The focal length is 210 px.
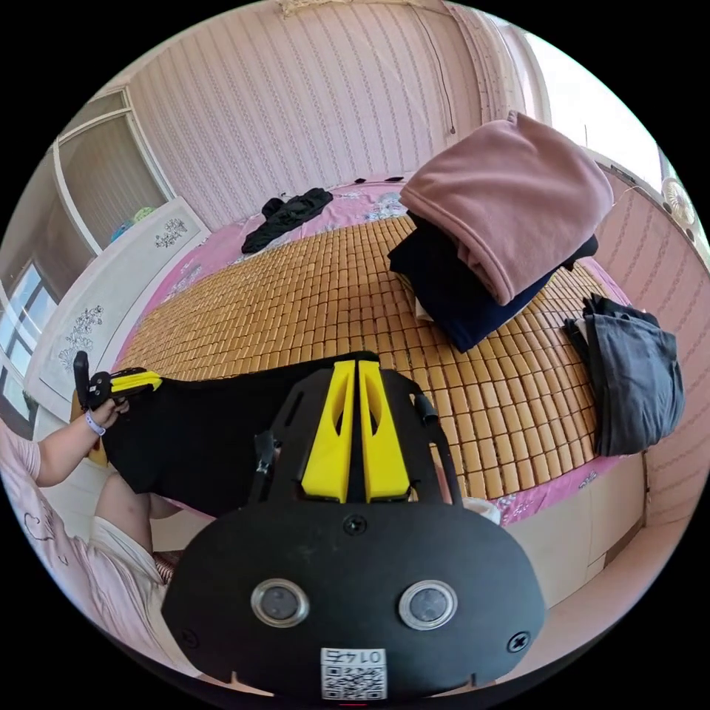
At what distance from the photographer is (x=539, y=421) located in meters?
0.249

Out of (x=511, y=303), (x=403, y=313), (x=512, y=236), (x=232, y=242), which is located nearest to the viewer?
(x=512, y=236)

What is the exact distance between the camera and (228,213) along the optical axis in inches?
60.28

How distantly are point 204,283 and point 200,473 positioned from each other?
0.961m

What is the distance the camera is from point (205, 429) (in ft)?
1.215

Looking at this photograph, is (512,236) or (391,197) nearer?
(512,236)

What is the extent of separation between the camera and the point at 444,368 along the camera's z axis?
0.342 meters

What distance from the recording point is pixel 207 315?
2.154ft

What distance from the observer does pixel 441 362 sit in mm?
350

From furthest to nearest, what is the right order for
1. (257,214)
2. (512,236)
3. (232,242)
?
(257,214) → (232,242) → (512,236)

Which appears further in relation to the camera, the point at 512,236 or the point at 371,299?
the point at 371,299

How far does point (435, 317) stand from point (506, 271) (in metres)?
0.141

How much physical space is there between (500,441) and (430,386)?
146mm

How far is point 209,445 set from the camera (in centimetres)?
34.7

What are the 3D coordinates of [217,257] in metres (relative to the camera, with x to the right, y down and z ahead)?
(-0.887, -0.667, 1.045)

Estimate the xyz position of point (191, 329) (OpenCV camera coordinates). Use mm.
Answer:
(-633, -127, 636)

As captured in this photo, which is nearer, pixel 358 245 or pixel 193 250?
pixel 358 245

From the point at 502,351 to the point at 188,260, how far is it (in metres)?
2.166

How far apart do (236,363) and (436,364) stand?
0.463m

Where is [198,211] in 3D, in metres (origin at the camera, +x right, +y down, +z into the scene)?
(-1.650, -1.566, 1.423)

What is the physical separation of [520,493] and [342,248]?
797 mm

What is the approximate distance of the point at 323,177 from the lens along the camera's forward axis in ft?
4.609

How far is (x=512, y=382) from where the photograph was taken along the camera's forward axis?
296mm
